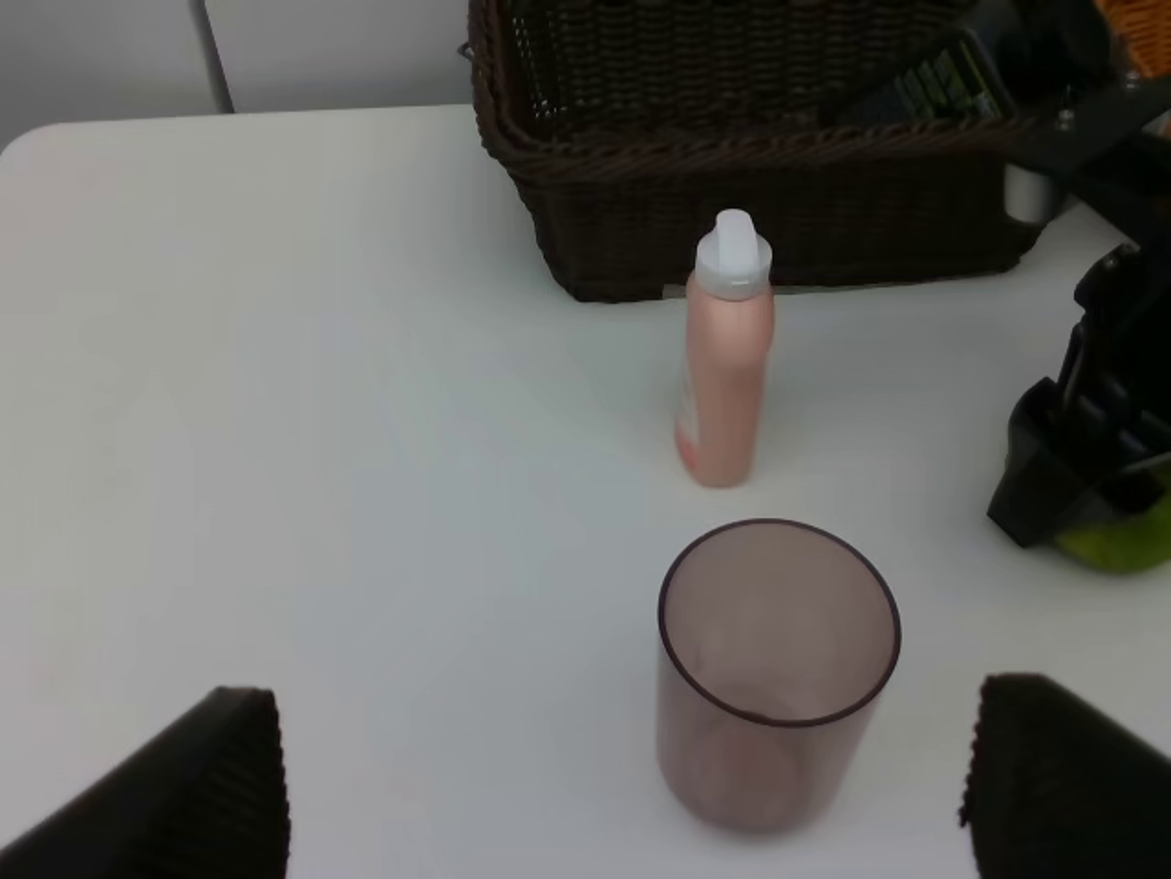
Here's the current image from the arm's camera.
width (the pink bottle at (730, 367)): 3.1 centimeters
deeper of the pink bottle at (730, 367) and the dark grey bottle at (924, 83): the dark grey bottle
